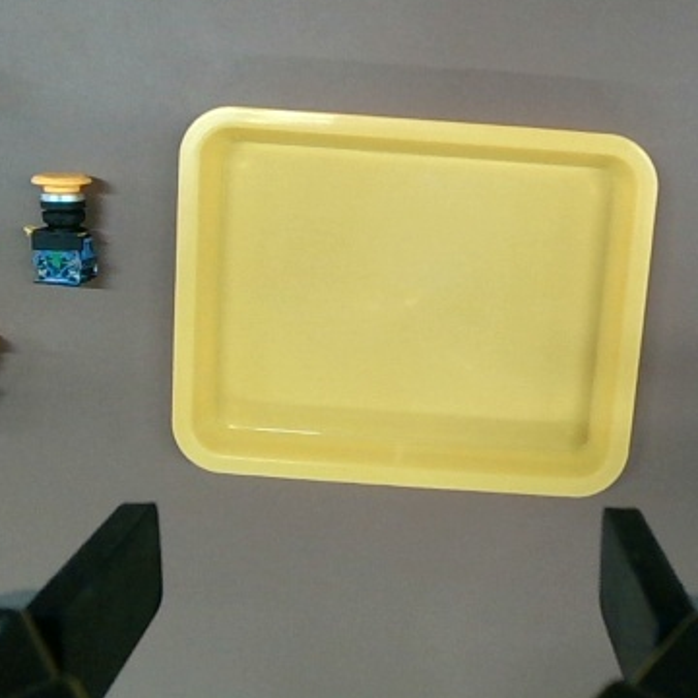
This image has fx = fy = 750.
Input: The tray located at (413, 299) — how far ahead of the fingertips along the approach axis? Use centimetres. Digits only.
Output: 39.7
